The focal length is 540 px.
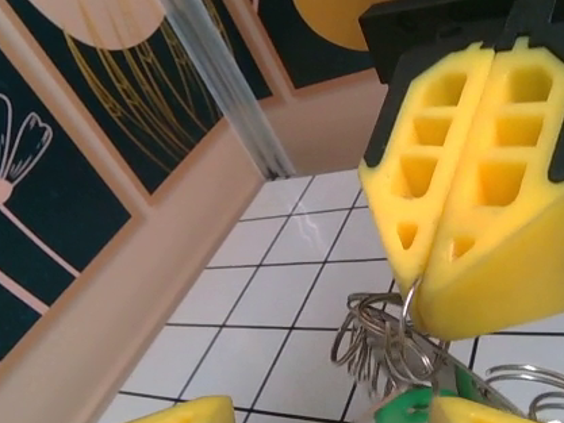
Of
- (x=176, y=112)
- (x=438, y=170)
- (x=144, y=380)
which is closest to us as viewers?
(x=438, y=170)

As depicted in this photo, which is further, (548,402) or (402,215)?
(548,402)

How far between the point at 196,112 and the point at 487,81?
2.450ft

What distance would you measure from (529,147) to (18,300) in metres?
0.598

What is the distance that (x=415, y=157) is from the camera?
4.71 inches

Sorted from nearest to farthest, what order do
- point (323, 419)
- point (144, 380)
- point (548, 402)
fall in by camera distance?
point (548, 402), point (323, 419), point (144, 380)

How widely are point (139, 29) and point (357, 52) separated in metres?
0.304

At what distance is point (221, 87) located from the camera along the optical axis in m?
0.861

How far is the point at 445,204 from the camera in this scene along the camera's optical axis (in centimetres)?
10.9

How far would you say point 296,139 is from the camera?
2.955 ft

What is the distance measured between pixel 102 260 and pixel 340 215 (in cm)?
30.3

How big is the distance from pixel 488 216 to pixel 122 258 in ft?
2.127

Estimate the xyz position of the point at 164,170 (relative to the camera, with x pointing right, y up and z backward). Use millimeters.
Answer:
(-165, 57, -770)

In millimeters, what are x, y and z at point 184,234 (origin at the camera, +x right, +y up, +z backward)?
(-140, -34, -787)

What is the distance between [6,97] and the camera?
0.604 meters

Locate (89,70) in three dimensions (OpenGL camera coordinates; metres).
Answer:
(-0.239, 0.176, -0.692)

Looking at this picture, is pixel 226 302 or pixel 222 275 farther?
pixel 222 275

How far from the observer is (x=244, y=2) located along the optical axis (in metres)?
0.777

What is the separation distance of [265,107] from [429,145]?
2.550 feet

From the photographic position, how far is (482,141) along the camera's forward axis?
4.38 inches

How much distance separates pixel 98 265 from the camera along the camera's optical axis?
0.670 m

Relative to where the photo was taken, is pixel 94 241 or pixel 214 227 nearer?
pixel 94 241

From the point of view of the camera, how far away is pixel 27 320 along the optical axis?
1.957 feet
